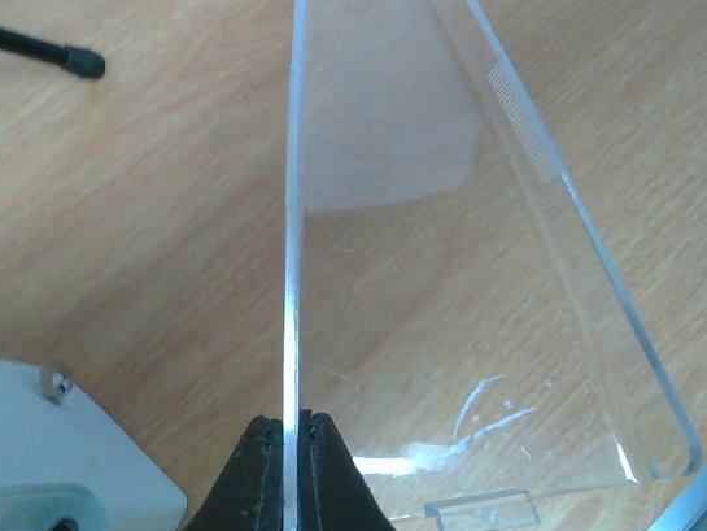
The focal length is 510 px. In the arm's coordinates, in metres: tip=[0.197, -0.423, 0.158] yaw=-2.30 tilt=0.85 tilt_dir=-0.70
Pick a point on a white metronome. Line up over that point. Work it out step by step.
White metronome: at (8, 477)
Going straight down, the gripper lands at: (303, 465)
Error right in the picture ≈ -0.085 m
Error up in the picture ≈ -0.007 m
Picture right, in the arm's axes = (cos(yaw), sin(yaw)) = (cos(-2.30), sin(-2.30)) = (-0.666, -0.746)
Picture up, in the arm's axes = (-sin(yaw), cos(yaw)) = (0.746, -0.666)
Move = error right × picture right + error up × picture up = -0.085 × (-0.666, -0.746) + (-0.007) × (0.746, -0.666) = (0.051, 0.068) m
Target = tip + move = (0.197, -0.423) + (0.051, 0.068) = (0.248, -0.355) m
Distance to move = √(0.051² + 0.068²) = 0.085 m
Already lined up (within 0.02 m)? 0.085 ≥ 0.02, so no
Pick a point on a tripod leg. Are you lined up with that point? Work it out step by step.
Tripod leg: at (82, 61)
Going straight down, the gripper lands at: (303, 465)
Error right in the picture ≈ -0.135 m
Error up in the picture ≈ 0.226 m
Picture right, in the arm's axes = (cos(yaw), sin(yaw)) = (cos(-2.30), sin(-2.30)) = (-0.666, -0.746)
Picture up, in the arm's axes = (-sin(yaw), cos(yaw)) = (0.746, -0.666)
Move = error right × picture right + error up × picture up = -0.135 × (-0.666, -0.746) + 0.226 × (0.746, -0.666) = (0.259, -0.050) m
Target = tip + move = (0.197, -0.423) + (0.259, -0.050) = (0.456, -0.473) m
Distance to move = √(0.259² + (-0.050)²) = 0.264 m
Lined up (within 0.02 m)? 0.264 ≥ 0.02, so no
